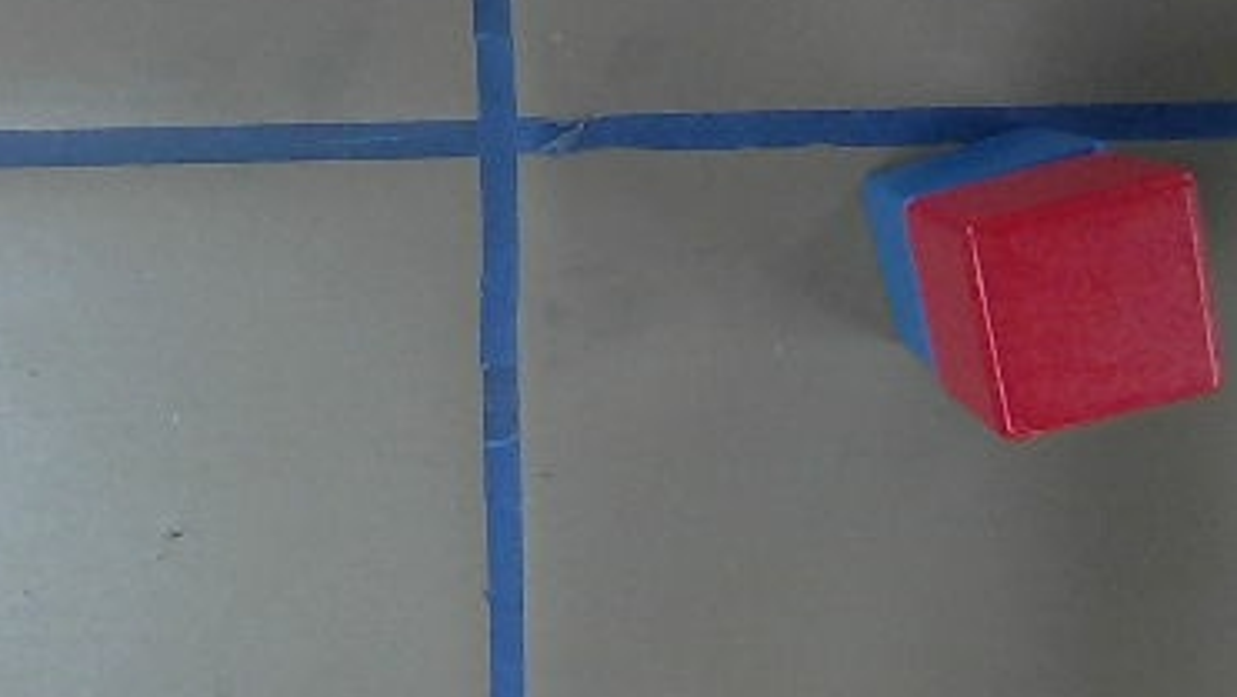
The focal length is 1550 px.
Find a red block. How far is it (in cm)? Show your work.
Location: (1061, 271)
Opposite edges: (1043, 164), (1094, 419)
Span in the image = sqrt((1094 - 1043)^2 + (419 - 164)^2) = 260 px
Physical span ≈ 6.0 cm
Distance = focal length * physical span / span in the image = 1550 * 6.0 / 260 = 35.8 cm
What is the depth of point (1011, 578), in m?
0.448
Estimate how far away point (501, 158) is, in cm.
41.7
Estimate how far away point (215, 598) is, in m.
0.446
